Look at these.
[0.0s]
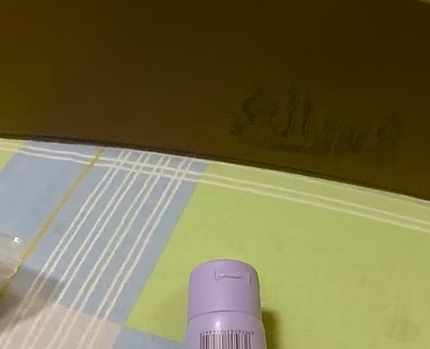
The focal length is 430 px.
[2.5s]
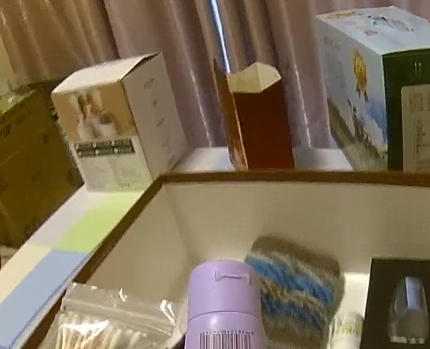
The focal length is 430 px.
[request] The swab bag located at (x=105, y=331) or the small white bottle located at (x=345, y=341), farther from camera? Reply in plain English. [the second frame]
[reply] That would be the small white bottle.
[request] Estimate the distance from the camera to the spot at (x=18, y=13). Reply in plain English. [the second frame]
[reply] About 1704 mm.
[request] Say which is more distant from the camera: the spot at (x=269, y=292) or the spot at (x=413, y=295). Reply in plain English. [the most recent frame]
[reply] The spot at (x=269, y=292) is the farther one.
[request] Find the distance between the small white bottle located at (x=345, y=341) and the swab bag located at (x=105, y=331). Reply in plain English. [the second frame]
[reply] Approximately 206 mm.
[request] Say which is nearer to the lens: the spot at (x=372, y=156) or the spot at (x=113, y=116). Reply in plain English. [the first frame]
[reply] Closer: the spot at (x=372, y=156)
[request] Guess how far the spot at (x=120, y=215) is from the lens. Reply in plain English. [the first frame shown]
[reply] 245 mm or so.
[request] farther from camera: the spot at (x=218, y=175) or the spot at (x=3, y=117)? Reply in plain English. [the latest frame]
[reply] The spot at (x=3, y=117) is the farther one.
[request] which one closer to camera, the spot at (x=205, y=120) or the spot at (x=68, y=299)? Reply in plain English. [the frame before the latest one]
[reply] The spot at (x=68, y=299) is closest.
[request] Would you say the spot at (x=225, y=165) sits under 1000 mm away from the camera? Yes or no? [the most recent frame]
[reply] yes
